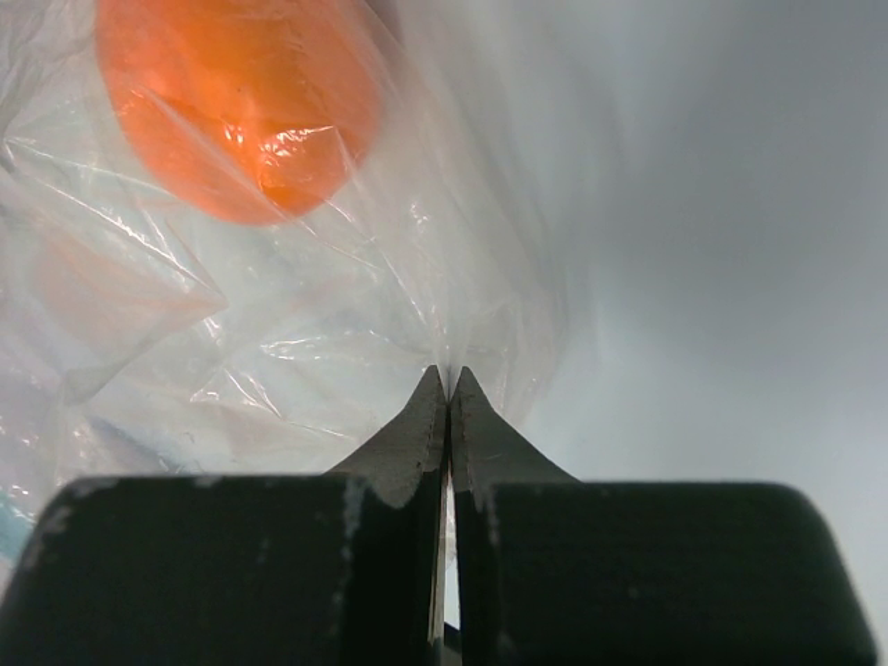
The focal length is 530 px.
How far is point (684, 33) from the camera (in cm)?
12.4
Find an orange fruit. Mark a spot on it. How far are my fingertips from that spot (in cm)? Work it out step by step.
Where the fingertips would meet: pixel (440, 389), depth ≈ 14.9 cm
Orange fruit: pixel (237, 111), depth ≈ 15.5 cm
Forward = object depth − fingertip depth = 15.5 − 14.9 = 0.6 cm
Right of the fingertips ≈ -6.0 cm
Down from the fingertips ≈ -8.1 cm
Straight-line distance = √(forward² + right² + down²) = √(0.6² + (-6.0)² + (-8.1)²) = 10.1 cm
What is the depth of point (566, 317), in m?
0.179
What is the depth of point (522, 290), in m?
0.180
